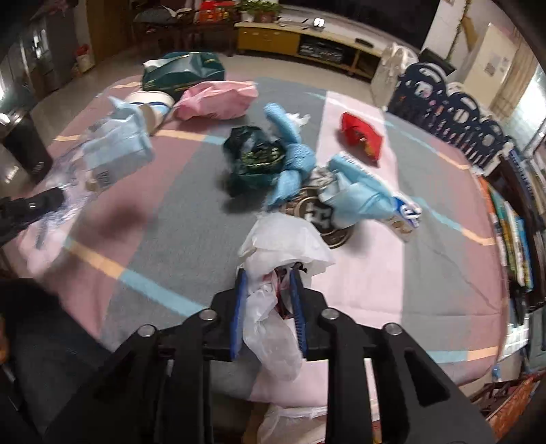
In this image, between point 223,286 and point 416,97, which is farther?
point 416,97

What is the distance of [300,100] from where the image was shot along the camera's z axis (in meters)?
0.35

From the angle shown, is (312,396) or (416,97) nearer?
(312,396)

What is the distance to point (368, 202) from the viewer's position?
175 mm

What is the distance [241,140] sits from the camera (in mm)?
204

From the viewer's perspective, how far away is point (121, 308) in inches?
5.83

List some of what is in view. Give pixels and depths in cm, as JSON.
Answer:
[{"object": "red packet", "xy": [362, 137], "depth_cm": 26.3}, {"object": "small carton", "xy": [404, 219], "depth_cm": 21.2}, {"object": "crumpled white plastic bag", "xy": [283, 246], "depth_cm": 12.7}, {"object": "dark crumpled wrapper", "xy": [256, 161], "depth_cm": 20.2}, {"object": "blue masks", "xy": [355, 195], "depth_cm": 17.8}]

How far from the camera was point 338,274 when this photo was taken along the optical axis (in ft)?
0.63

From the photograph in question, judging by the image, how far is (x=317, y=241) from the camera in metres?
0.14

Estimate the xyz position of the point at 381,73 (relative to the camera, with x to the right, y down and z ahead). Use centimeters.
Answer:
(95.5, -127.0, 128.3)

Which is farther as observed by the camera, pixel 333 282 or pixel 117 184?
pixel 117 184

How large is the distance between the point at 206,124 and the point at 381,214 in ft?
0.88

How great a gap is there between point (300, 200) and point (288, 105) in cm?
20.9

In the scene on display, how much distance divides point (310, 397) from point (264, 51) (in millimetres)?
2406

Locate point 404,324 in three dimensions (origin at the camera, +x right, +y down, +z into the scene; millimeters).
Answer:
(141, 109, 169)

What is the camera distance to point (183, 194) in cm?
21.9

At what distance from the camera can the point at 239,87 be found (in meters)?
0.26

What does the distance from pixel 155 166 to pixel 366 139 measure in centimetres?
28.7
